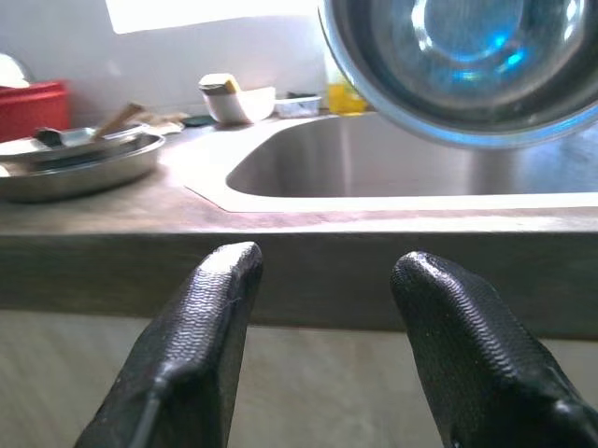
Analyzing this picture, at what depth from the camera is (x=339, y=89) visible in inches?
26.21

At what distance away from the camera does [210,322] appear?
2.51 inches

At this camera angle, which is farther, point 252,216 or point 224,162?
point 224,162

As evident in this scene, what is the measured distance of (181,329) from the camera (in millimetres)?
62

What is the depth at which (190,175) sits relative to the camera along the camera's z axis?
41.4 centimetres

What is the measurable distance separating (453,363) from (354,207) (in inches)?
8.52

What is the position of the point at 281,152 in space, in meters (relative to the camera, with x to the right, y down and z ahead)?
(-0.033, -0.111, 0.598)

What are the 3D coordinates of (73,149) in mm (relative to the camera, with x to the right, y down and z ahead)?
(-210, -67, 347)

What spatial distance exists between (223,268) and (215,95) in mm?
640

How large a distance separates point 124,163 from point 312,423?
311mm

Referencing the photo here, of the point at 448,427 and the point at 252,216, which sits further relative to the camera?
the point at 252,216

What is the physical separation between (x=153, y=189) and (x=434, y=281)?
0.352 metres

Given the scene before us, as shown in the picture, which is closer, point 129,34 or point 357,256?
point 357,256

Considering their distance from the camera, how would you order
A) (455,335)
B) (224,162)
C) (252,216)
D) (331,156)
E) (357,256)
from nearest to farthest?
(455,335), (357,256), (252,216), (224,162), (331,156)

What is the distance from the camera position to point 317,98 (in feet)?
2.204

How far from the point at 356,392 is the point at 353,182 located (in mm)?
453

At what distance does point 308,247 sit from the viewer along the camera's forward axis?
0.250 metres

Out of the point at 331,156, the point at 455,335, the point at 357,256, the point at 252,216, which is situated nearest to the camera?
the point at 455,335

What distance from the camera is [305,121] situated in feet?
2.144

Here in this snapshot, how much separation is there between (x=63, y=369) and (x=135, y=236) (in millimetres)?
225

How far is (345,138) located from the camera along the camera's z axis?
0.685 metres

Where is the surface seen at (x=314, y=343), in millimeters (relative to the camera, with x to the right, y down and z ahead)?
(9, 95, 301)

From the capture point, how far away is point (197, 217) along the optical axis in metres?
0.298
